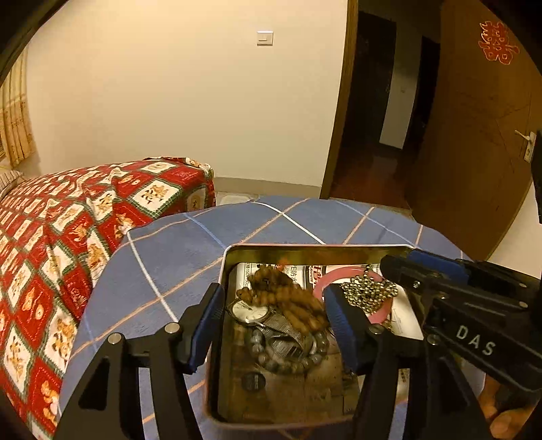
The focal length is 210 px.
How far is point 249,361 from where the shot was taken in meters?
0.15

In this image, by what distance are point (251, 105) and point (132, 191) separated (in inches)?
39.01

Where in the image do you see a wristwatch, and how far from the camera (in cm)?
[249, 311], 15.7 cm

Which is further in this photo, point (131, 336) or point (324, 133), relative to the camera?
point (324, 133)

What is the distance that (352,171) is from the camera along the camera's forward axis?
75.17 inches

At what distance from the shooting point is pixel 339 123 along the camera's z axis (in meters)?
1.09

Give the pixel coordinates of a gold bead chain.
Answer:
[367,292]

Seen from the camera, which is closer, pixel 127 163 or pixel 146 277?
pixel 146 277

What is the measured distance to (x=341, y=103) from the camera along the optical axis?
3.271 ft

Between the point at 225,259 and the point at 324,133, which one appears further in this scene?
the point at 324,133

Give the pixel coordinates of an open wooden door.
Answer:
(474, 135)

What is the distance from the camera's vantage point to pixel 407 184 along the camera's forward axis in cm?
155.6

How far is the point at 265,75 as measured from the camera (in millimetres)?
918

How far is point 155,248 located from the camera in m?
0.22

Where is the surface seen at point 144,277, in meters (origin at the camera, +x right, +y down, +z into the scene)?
(-0.136, 0.047, 0.187)

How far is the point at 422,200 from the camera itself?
4.266 feet

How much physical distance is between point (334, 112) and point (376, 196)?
860 millimetres

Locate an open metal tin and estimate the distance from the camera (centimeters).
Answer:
(316, 249), 19.3 centimeters

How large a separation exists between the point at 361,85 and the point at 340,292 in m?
2.96

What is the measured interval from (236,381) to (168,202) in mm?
290

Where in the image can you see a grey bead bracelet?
(288, 358)

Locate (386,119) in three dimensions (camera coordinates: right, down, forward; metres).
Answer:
(1.598, -1.611, 2.307)

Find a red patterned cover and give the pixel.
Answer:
[68,220]
